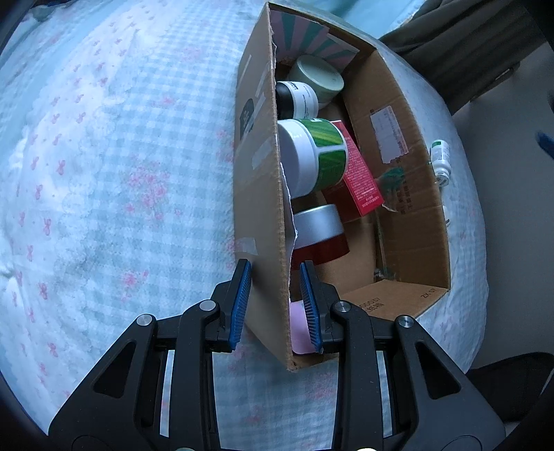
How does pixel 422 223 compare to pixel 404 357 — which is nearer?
pixel 404 357

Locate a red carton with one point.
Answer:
[360,177]

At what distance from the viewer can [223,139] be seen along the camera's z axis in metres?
0.20

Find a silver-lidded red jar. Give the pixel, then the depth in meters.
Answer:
[320, 231], 0.155 meters

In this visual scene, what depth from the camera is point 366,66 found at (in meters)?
0.22

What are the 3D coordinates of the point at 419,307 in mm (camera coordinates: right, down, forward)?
(124, 78, 141)

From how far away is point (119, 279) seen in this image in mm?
133

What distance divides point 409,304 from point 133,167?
280 millimetres

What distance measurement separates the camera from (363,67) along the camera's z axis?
22.6 cm

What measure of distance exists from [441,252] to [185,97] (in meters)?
0.32

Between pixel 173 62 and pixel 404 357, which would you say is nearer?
pixel 404 357

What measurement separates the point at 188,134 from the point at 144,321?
17.7 centimetres

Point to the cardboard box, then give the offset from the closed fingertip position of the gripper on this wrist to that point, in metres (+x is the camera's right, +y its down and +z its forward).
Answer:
[412,222], offset (0.154, -0.029, 0.072)

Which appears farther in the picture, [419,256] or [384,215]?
[384,215]

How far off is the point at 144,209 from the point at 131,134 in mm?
83

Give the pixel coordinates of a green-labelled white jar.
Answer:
[313, 154]

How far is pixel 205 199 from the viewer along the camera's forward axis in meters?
0.18

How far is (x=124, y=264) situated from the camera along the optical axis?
13.8 centimetres

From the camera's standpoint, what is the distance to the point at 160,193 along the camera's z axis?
0.538 feet

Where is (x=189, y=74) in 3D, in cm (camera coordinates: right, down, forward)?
(-10.7, -17.7, 20.3)

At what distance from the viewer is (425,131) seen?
39.3 cm
